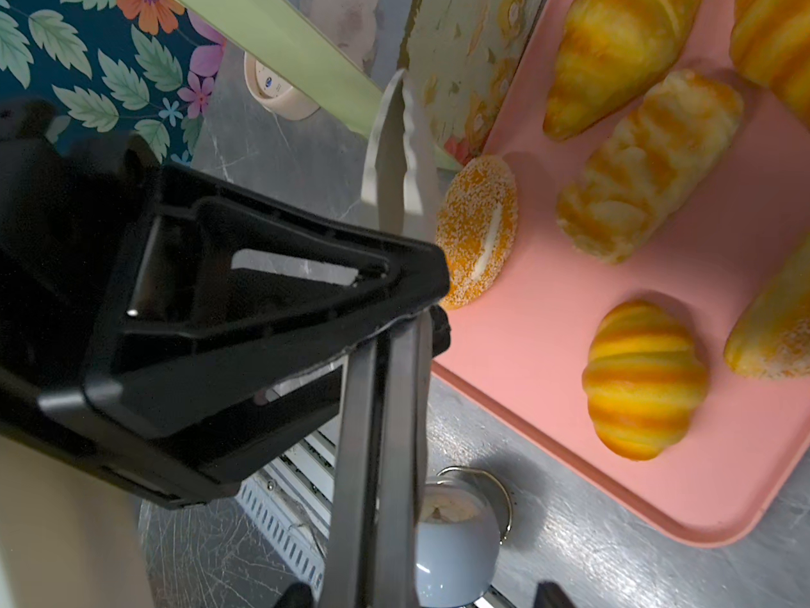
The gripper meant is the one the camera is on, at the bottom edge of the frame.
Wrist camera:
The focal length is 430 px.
Does the pink tray located at column 704, row 492 appear on the left or right relative to the tool tip? Use a full sentence.
=> From the hand's current position, the pink tray located at column 704, row 492 is to the right.
What distance is the pink tray located at column 704, row 492 from the camera at? (Unit: centimetres) Use a full sentence.
=> The camera sees the pink tray located at column 704, row 492 at a depth of 26.8 centimeters.
